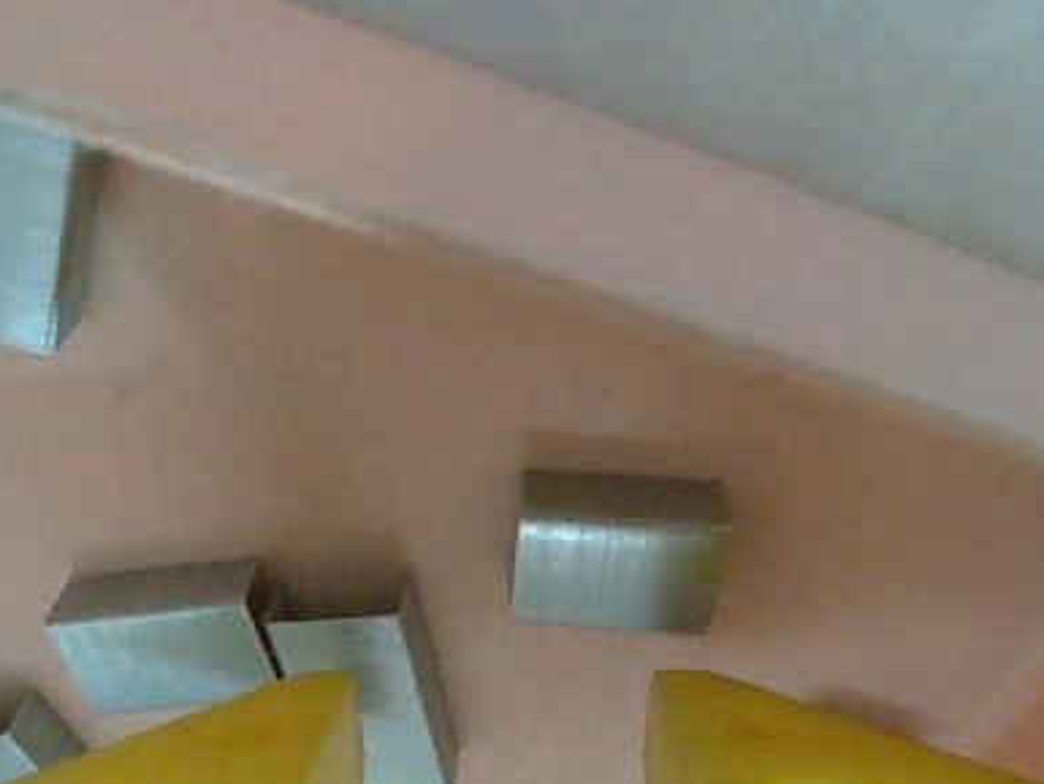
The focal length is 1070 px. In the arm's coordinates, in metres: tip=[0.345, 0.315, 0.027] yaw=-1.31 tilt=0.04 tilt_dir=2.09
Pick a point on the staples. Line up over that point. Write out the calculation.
Staples: pixel (622, 546)
Where the gripper would land: (501, 648)
Error right in the picture: about 0.011 m
Error up in the picture: about 0.017 m
Picture right, in the arm's axes = (cos(yaw), sin(yaw)) = (cos(-1.31), sin(-1.31)) = (0.258, -0.966)
Picture up, in the arm's axes = (-sin(yaw), cos(yaw)) = (0.966, 0.258)
Move = error right * picture right + error up * picture up = 0.011 * (0.258, -0.966) + 0.017 * (0.966, 0.258) = (0.019, -0.006) m
Target = tip + move = (0.345, 0.315) + (0.019, -0.006) = (0.364, 0.309) m
Length of the move = sqrt(0.019^2 + (-0.006)^2) = 0.01992 m
Lined up before the move (within 0.02 m)? 0.01992 < 0.02, so yes
